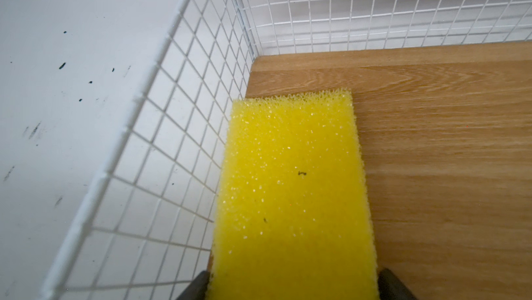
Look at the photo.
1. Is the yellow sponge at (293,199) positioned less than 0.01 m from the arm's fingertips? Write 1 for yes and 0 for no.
0
